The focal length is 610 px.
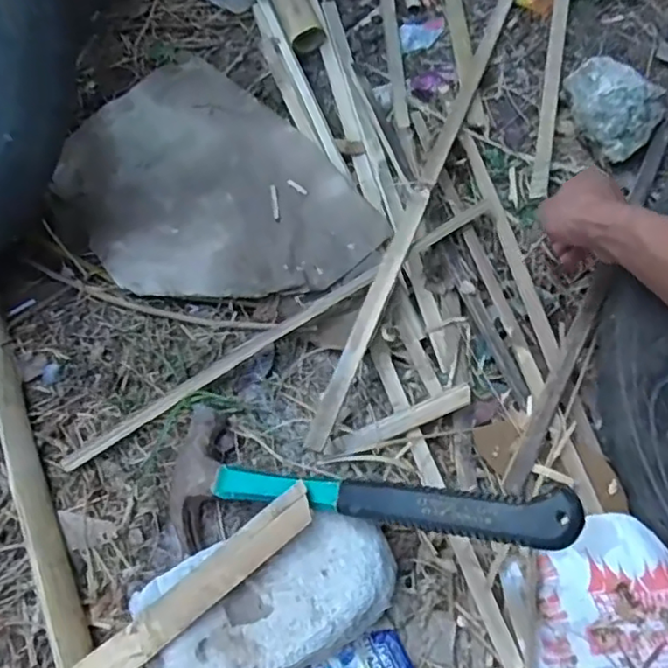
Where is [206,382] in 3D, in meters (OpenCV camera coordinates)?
(-0.124, 0.047, 0.594)

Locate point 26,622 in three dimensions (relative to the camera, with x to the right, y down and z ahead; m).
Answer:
(-0.248, 0.233, 0.493)

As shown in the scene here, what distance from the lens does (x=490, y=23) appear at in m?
0.779

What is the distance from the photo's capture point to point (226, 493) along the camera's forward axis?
51.5 cm

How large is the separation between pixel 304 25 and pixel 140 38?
211mm

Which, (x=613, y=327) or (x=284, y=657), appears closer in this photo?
(x=284, y=657)

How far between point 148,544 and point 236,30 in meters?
0.634

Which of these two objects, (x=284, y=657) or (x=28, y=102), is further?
(x=28, y=102)

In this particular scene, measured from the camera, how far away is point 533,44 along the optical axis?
2.512 ft

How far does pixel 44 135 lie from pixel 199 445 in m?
0.327

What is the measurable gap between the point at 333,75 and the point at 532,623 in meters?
0.639

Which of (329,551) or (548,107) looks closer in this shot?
(329,551)

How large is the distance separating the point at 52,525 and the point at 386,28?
68.0cm

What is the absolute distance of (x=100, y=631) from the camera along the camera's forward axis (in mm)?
490

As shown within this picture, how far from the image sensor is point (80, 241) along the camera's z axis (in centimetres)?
71.4

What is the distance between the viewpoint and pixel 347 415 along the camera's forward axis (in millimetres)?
596

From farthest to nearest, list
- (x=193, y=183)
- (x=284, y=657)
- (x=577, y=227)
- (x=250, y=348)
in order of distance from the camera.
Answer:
1. (x=193, y=183)
2. (x=250, y=348)
3. (x=577, y=227)
4. (x=284, y=657)

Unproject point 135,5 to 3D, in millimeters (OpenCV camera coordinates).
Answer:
(-253, -420, 781)

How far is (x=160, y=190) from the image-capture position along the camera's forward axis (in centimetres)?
70.9

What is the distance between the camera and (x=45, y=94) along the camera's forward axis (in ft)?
1.837

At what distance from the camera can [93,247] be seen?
691 millimetres

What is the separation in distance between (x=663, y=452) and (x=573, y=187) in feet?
0.733

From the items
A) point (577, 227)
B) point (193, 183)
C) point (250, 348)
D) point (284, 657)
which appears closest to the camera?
point (284, 657)
